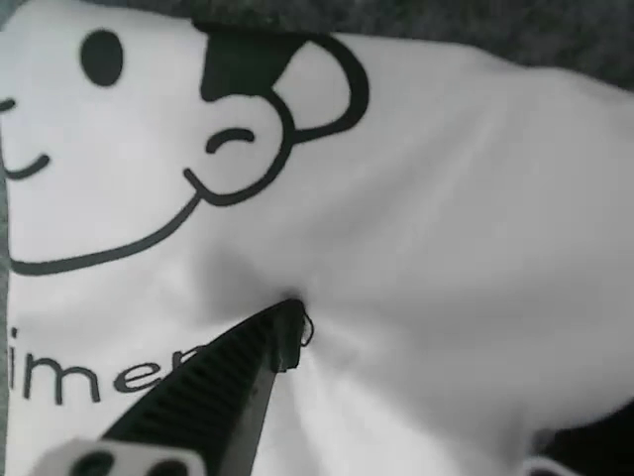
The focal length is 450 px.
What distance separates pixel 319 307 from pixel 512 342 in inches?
2.44

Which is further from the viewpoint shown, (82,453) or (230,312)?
(230,312)

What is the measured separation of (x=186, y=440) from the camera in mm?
92

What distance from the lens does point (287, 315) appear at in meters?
0.138

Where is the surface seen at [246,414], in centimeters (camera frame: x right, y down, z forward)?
(-1.9, 4.1, 10.5)

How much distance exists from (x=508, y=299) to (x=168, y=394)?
0.317 feet

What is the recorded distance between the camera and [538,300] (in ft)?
0.432

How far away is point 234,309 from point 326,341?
1.33 inches

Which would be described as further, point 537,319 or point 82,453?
point 537,319

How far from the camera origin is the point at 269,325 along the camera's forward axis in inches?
5.25

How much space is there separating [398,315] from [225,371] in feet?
0.203

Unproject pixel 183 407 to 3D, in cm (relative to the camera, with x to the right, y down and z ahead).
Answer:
(-3.2, 3.8, 10.0)

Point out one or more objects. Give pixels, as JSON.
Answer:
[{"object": "white shirt", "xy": [446, 198]}]

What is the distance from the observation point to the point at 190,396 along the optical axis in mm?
103

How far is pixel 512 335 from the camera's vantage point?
0.136 meters

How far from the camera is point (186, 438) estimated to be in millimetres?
93

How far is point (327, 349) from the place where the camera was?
15.7 centimetres
